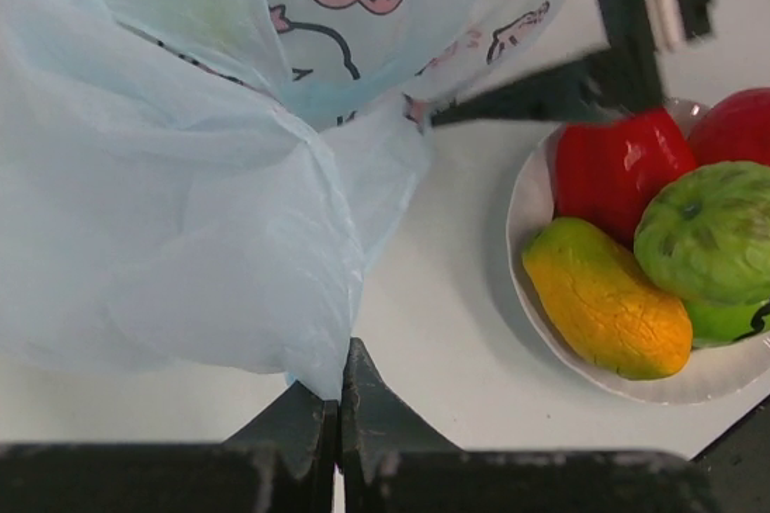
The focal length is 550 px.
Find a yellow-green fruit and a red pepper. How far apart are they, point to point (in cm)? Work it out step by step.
Yellow-green fruit: at (624, 325), depth ≈ 29.3 cm
Red pepper: at (611, 169), depth ≈ 31.8 cm
Offset across the image ≈ 8.9 cm
Depth offset = 31.8 − 29.3 = 2.5 cm
Distance = √(offset across the image² + depth offset²) = √(8.9² + 2.5²) = 9.2 cm
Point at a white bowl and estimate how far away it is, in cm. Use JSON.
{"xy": [717, 373], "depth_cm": 34.7}
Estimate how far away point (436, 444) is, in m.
0.078
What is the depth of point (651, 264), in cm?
27.9
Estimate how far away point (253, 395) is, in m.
0.364
